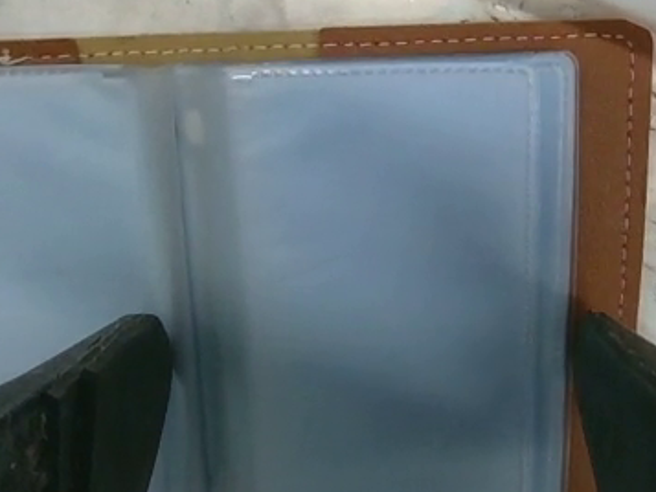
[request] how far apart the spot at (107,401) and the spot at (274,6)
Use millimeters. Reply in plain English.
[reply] That's roughly 72 mm.
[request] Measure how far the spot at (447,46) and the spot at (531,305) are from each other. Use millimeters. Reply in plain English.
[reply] Estimated: 49 mm.
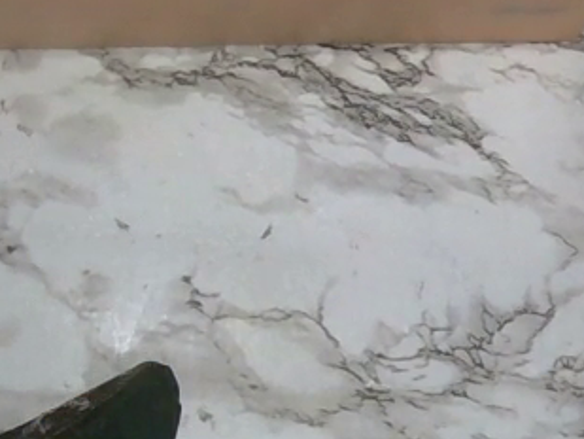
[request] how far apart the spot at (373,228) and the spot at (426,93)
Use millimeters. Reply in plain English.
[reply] That's roughly 64 mm.
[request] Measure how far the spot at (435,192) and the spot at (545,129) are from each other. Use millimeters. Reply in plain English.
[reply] Estimated: 57 mm.
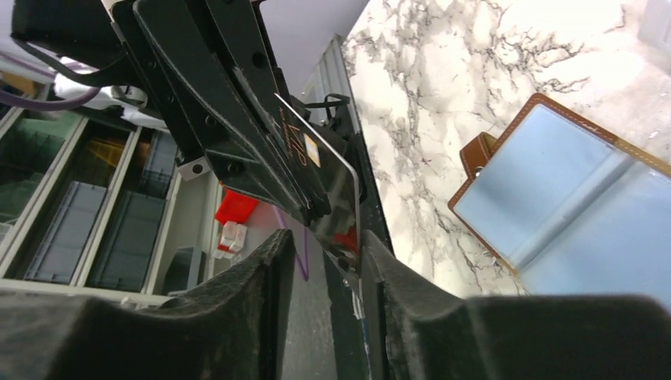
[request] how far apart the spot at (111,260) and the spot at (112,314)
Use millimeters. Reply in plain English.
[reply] That's roughly 2259 mm.
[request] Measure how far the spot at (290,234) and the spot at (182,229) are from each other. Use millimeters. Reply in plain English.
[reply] Estimated: 2286 mm.
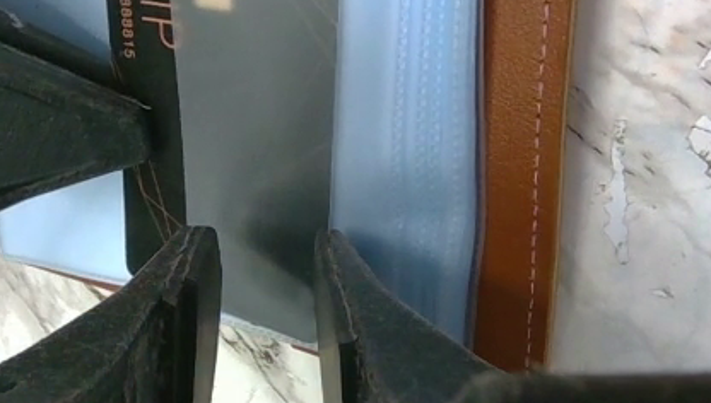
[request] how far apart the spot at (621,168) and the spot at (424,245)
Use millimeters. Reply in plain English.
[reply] That's roughly 36 mm.
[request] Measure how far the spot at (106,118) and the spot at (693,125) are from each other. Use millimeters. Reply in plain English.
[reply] Estimated: 107 mm.
